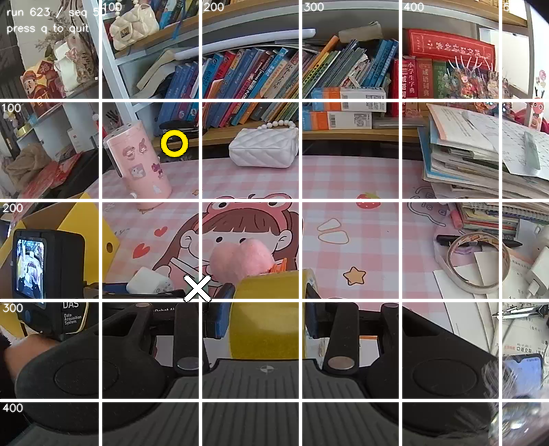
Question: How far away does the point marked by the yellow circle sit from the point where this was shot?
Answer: I'd estimate 609 millimetres.

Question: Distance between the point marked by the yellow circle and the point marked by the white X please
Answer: They're about 466 millimetres apart.

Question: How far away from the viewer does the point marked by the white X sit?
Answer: 278 millimetres or so.

